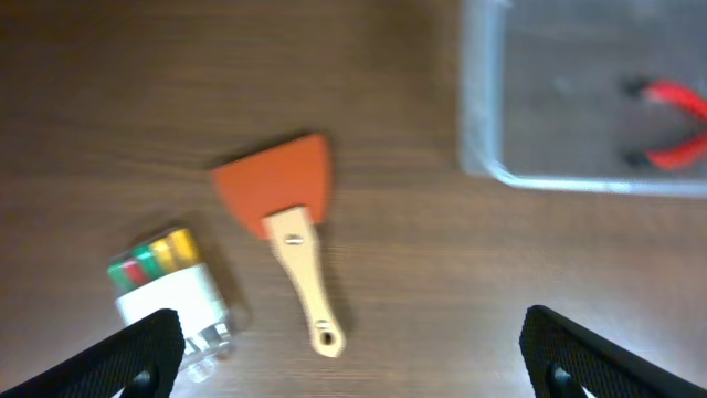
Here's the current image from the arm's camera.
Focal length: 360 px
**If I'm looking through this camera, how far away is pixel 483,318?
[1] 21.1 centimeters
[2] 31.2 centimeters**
2

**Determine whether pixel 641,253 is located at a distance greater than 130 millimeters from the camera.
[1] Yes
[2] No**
1

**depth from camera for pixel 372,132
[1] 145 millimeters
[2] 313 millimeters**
2

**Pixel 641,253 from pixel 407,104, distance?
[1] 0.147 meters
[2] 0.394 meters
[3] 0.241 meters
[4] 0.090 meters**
3

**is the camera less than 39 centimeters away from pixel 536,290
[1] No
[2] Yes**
2

